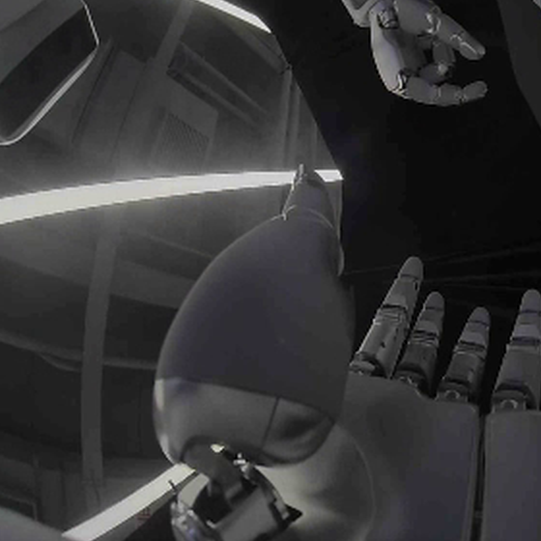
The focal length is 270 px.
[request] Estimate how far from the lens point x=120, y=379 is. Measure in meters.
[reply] Looks like 2.28 m.
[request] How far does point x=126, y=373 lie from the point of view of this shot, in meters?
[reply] Estimated at 2.32 m.
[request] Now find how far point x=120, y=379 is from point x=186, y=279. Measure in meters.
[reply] 1.02 m or so.
